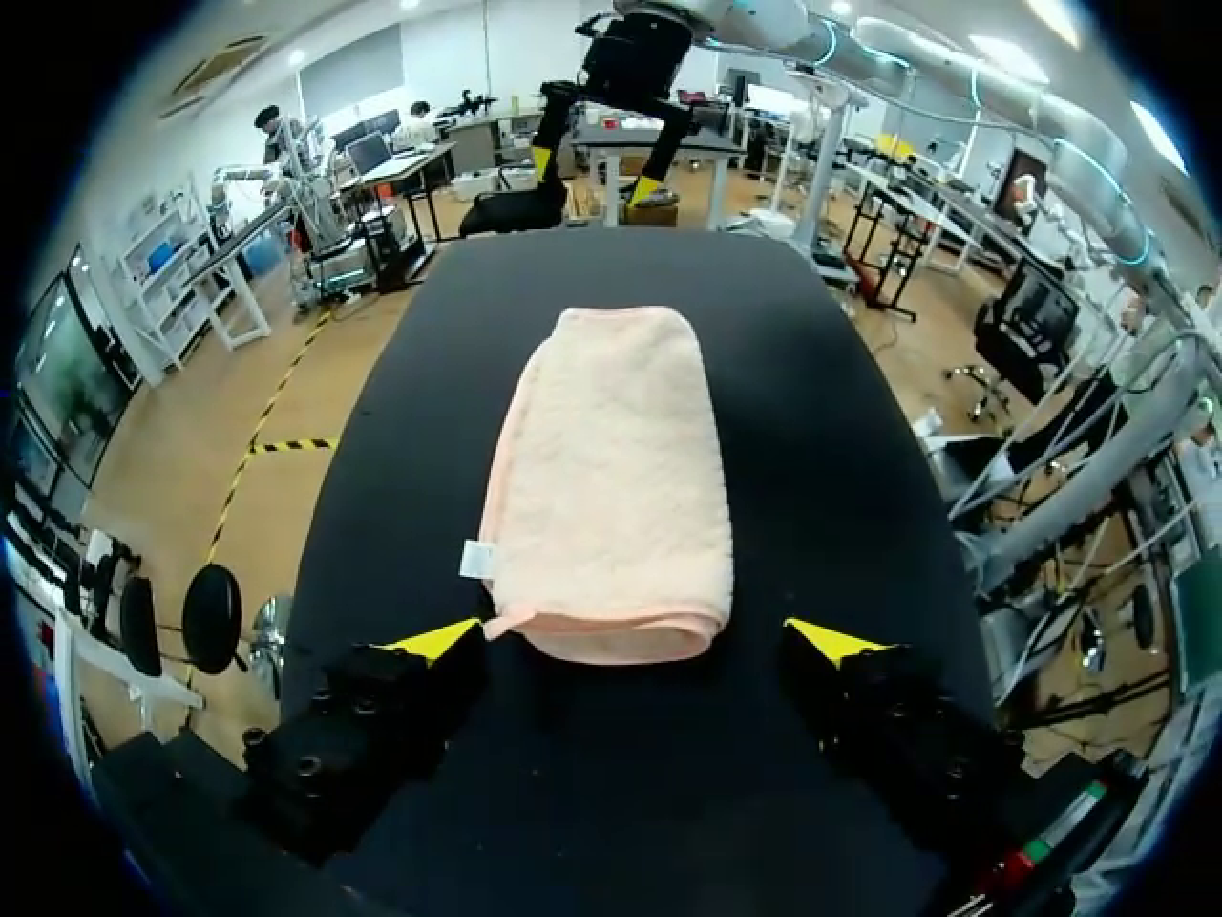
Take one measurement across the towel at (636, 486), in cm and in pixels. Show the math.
Actual size ≈ 19.6 cm
Edge pixels: (487, 486), (724, 486)
Apparent size = 724 - 487 = 237 px
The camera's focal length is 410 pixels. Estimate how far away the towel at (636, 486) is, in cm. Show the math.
Depth = focal length · actual size / apparent size = 410 · 19.6 / 237 = 33.9 cm
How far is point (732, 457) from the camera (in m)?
0.372
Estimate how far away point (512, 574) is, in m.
0.270
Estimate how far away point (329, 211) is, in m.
1.426
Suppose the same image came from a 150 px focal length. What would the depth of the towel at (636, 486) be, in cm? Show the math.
Depth = focal length · actual size / apparent size = 150 · 19.6 / 237 = 12.4 cm
